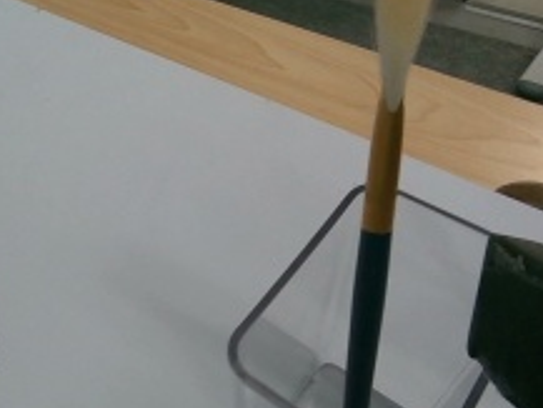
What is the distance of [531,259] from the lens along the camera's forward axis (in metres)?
0.088

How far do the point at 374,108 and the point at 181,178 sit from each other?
134 mm

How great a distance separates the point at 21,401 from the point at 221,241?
11.1 centimetres

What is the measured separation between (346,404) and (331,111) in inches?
8.69

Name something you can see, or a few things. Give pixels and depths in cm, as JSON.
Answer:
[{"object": "brush", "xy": [381, 173], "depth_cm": 13.0}, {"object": "bare wooden strip", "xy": [251, 48], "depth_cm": 38.8}]

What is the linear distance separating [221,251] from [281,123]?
91 mm

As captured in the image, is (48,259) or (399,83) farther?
(48,259)

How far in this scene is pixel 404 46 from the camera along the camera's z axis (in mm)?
117

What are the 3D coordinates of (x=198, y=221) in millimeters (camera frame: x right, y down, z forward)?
(-35, 9, 260)

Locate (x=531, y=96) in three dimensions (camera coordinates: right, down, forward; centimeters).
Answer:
(56.8, -23.6, 133.6)

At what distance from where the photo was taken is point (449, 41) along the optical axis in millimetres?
1494

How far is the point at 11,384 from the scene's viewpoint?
0.667 ft

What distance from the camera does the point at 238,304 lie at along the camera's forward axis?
9.14 inches

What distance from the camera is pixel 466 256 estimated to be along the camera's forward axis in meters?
0.139

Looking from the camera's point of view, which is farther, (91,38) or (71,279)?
(91,38)

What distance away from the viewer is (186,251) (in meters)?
0.249

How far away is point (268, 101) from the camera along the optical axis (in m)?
0.318

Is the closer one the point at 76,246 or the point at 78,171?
the point at 76,246
